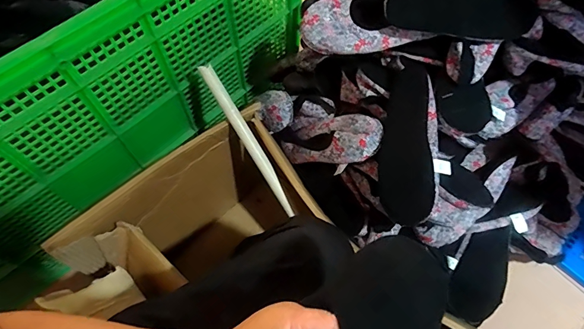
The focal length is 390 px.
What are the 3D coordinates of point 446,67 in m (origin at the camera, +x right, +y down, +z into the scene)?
(0.263, -0.165, 0.658)

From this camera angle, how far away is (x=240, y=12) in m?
0.754

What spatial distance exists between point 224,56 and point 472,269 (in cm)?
65.2

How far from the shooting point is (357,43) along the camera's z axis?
25.07 inches

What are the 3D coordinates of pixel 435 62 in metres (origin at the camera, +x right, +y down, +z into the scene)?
(0.257, -0.183, 0.691)

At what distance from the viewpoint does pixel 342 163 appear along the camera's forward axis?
2.237 ft

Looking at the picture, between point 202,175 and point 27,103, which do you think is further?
point 202,175

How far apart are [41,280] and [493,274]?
0.936 m

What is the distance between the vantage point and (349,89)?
76.0 cm

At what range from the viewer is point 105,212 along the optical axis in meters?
0.663

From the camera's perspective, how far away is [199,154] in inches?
29.10

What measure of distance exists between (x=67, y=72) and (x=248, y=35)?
37.2cm

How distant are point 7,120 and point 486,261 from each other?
841mm

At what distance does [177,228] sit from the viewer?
840 millimetres

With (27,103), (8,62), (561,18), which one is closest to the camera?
(8,62)

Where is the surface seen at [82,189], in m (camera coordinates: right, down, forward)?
(-0.472, 0.055, 0.868)

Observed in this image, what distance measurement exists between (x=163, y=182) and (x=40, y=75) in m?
0.267

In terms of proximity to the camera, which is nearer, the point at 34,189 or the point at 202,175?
the point at 34,189

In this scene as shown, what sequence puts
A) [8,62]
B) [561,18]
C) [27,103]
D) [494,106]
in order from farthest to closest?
[561,18] → [494,106] → [27,103] → [8,62]

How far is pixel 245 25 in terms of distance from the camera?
0.789 meters

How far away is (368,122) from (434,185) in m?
0.156

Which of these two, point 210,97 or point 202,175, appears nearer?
point 202,175

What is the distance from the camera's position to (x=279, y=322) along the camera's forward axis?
0.311m
